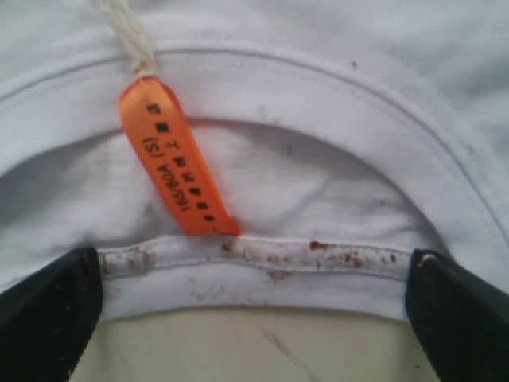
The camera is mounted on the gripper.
the orange tag near (177, 164) lateral offset from the jaws: left 0.8in
lens-to-orange tag near (177, 164) distance: 3.7in
